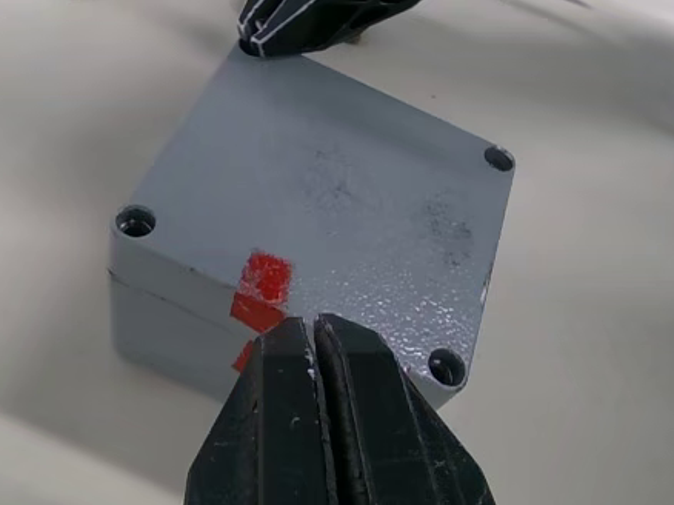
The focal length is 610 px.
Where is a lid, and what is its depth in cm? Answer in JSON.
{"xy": [333, 222], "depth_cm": 12.3}
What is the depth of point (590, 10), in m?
0.291
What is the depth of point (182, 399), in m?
0.148
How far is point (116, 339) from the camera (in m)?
0.147
